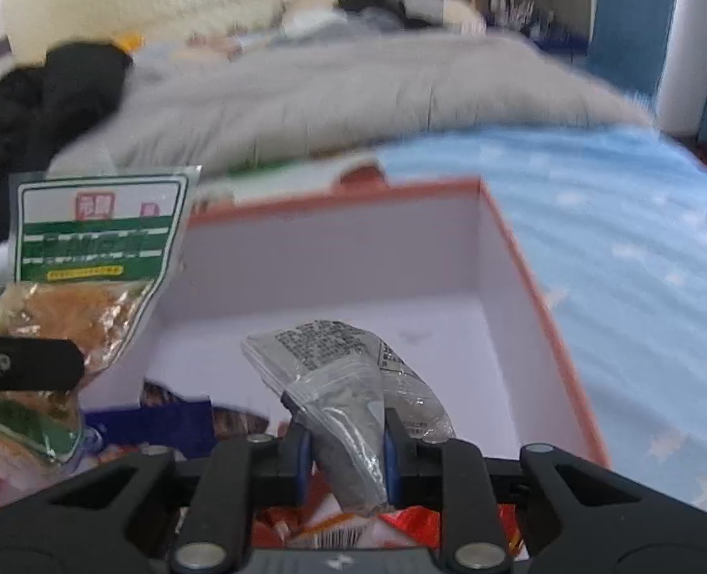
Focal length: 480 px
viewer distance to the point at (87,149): 628 millimetres
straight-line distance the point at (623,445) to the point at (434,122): 511 millimetres
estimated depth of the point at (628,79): 1264 millimetres
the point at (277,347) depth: 138 millimetres
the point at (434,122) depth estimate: 647 millimetres
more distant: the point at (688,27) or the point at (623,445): the point at (688,27)
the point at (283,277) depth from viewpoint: 399 millimetres
